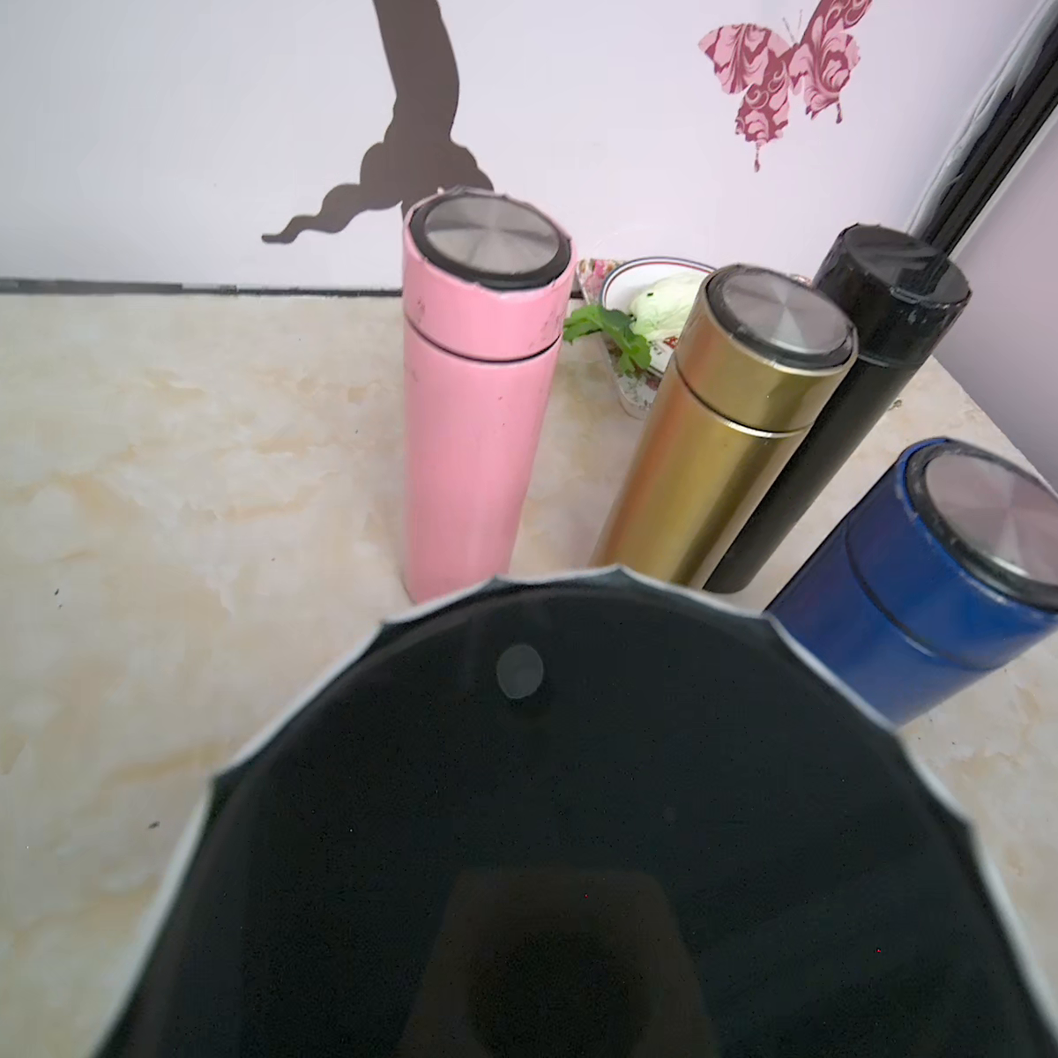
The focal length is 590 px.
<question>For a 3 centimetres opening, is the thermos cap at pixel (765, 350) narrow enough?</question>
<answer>Nope.</answer>
